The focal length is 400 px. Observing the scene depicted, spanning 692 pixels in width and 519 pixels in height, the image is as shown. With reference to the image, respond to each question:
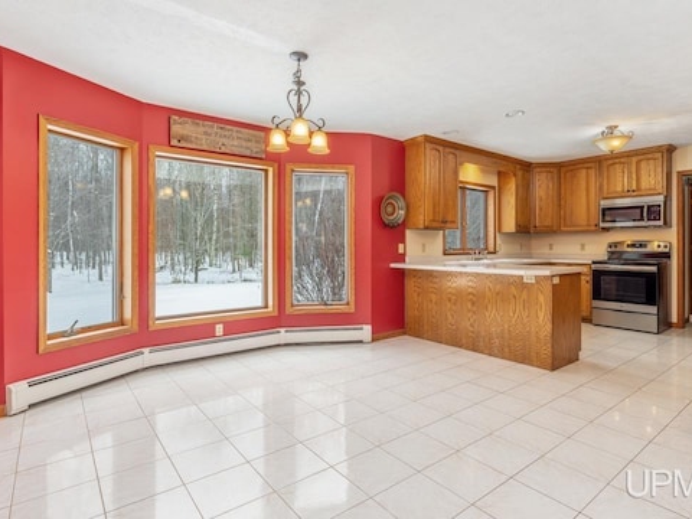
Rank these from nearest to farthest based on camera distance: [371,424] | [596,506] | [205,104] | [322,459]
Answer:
[596,506], [322,459], [371,424], [205,104]

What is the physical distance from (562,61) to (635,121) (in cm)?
201

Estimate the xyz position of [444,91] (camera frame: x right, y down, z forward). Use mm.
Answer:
(865, -1459, 3445)

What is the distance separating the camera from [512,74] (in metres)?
3.07

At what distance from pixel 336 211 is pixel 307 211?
1.14 ft

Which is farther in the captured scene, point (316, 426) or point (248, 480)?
point (316, 426)

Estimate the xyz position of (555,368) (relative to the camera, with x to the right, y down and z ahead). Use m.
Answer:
(1.95, 1.01, 3.63)

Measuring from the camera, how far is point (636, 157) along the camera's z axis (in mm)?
5360

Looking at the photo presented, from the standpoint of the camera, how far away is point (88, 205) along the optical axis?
3.57 m

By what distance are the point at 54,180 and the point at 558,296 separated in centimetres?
444

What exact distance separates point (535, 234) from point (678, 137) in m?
2.55

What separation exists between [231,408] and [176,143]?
257 centimetres

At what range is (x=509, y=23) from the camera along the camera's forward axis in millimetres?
2371

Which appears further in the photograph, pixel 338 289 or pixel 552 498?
pixel 338 289

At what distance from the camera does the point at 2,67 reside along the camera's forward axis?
2.83 metres

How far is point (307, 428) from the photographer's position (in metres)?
2.58

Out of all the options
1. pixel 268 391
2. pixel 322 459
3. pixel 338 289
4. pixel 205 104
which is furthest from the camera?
pixel 338 289

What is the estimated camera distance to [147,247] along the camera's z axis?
3861 millimetres

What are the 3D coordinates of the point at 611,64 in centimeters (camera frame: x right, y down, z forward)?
(196, -144, 285)

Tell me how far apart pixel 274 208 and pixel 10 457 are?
9.92ft

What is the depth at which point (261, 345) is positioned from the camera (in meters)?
4.54

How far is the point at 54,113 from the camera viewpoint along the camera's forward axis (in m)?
3.12
